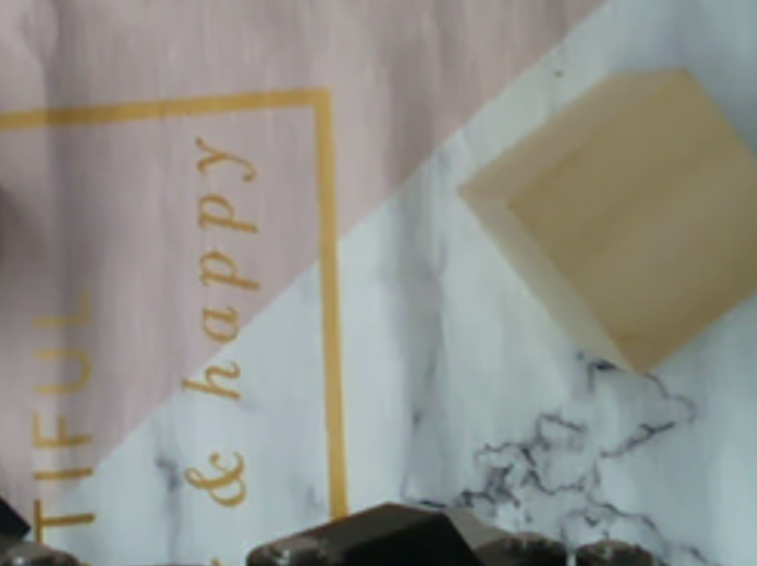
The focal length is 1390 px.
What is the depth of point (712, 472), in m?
0.43
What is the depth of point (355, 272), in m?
0.43
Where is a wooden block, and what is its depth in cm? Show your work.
Pixel: (641, 219)
Edges: (563, 114), (715, 319)
Span in pixels = sqrt((715 - 563)**2 + (319 - 114)**2) = 255 px
Actual span ~ 7.0 cm
Distance from the camera = focal length * actual span / span in pixels = 1390 * 7.0 / 255 = 38.2 cm
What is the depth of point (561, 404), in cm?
42.7
